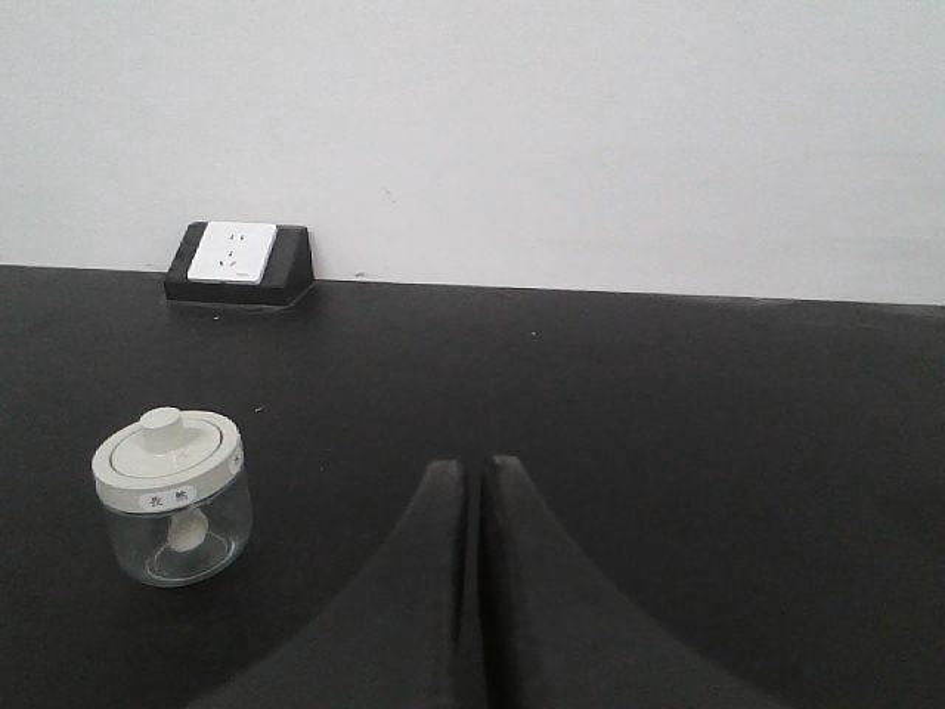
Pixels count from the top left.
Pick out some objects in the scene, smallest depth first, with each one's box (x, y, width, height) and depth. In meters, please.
- glass jar: [93, 408, 159, 178]; 0.386 m
- black power outlet box: [164, 222, 151, 84]; 0.822 m

